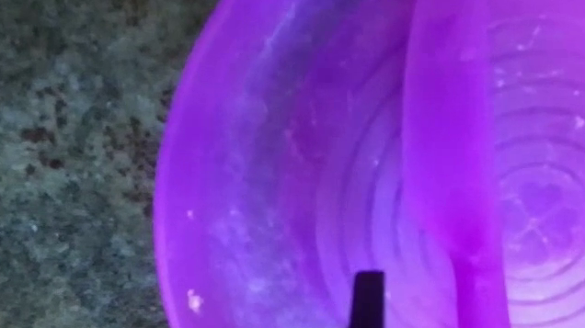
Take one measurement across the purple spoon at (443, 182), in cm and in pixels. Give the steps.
Actual span: about 2.2 cm
Endpoints: (404, 186), (494, 179)
Apparent span = sqrt((494 - 404)^2 + (186 - 179)^2) = 90 px
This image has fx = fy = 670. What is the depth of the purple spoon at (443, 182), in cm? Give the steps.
Distance from the camera = focal length * actual span / apparent span = 670 * 2.2 / 90 = 16.4 cm
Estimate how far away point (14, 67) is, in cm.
20.2
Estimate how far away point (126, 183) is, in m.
0.21
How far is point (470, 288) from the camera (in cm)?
16.7
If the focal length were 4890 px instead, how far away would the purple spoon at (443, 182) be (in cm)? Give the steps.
Distance from the camera = focal length * actual span / apparent span = 4890 * 2.2 / 90 = 119.5 cm
